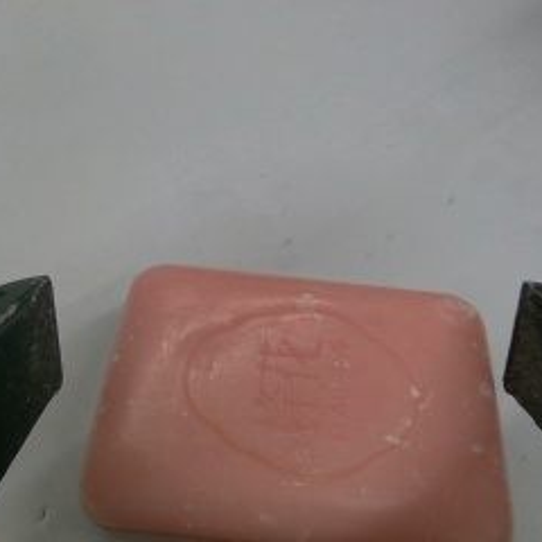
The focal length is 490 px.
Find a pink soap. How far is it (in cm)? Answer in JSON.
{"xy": [296, 421], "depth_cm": 8.8}
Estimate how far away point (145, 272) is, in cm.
10.6
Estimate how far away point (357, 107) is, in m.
0.169
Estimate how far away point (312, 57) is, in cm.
18.2
